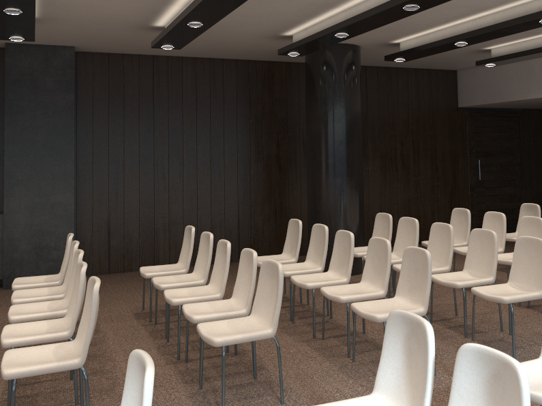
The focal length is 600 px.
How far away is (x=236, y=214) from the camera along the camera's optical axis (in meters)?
9.41

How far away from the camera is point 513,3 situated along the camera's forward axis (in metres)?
5.78

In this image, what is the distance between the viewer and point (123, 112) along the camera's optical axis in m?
8.67

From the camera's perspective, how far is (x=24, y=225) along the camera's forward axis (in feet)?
26.1

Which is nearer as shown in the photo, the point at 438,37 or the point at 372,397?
the point at 372,397

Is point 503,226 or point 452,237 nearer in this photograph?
point 452,237

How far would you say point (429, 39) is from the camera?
287 inches

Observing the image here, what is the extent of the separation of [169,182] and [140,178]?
0.42 meters

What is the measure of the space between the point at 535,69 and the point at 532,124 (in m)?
2.74

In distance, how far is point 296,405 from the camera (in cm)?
416

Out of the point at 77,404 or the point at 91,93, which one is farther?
the point at 91,93

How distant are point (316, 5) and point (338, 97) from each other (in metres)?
2.28

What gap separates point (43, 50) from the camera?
7847 millimetres

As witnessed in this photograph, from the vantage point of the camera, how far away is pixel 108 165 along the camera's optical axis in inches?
341

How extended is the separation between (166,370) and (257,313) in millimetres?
945

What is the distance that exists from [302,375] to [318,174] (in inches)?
153

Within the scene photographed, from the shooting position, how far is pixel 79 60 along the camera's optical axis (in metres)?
8.39

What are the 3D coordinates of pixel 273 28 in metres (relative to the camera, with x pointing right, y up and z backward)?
(0.03, 2.07, -6.90)

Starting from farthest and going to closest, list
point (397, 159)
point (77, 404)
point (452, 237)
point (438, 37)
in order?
point (397, 159) > point (438, 37) > point (452, 237) > point (77, 404)

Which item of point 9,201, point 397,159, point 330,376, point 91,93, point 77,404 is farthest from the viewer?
point 397,159

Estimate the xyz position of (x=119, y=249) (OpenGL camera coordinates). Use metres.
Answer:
(-2.15, -0.65, -8.81)

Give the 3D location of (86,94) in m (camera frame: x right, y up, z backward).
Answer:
(-2.61, 1.54, -8.47)

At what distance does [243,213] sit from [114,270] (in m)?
2.05
